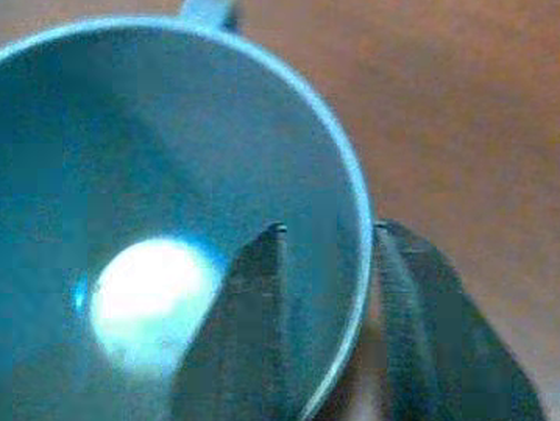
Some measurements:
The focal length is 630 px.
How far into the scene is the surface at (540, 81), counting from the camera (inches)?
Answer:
7.8 in
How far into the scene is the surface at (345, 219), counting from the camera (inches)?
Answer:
4.6 in
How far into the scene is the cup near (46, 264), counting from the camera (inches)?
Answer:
6.5 in
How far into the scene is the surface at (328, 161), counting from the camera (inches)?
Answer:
4.9 in
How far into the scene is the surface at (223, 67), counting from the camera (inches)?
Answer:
5.3 in
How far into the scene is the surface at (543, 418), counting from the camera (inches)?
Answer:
2.9 in
